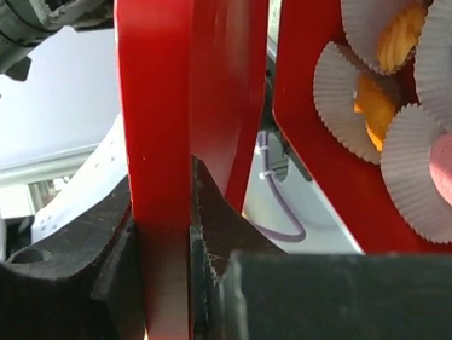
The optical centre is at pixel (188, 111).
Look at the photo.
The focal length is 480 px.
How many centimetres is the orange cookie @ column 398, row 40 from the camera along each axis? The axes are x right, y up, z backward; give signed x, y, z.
(11.5, 3.8, -25.7)
